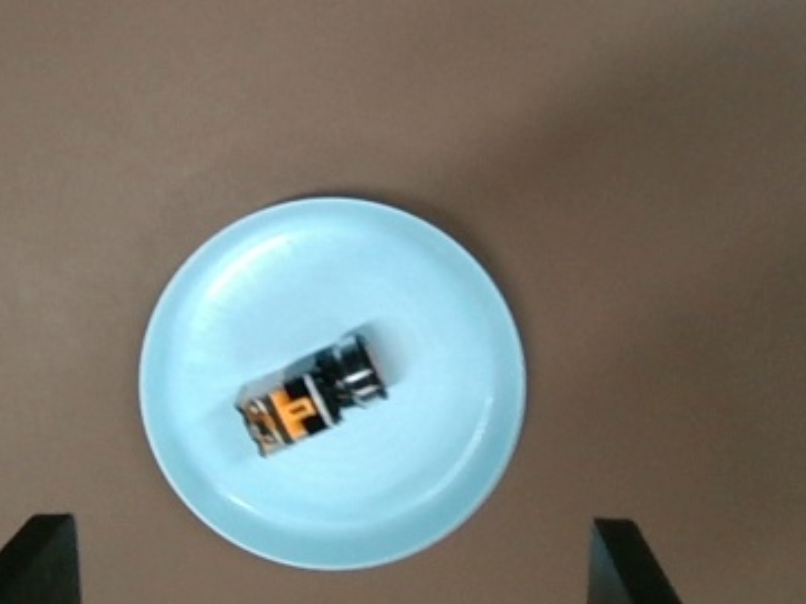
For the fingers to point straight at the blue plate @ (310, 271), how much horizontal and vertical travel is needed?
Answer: Shift it 2.9 centimeters to the left and 2.3 centimeters up.
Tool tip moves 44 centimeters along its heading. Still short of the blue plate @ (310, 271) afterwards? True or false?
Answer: false
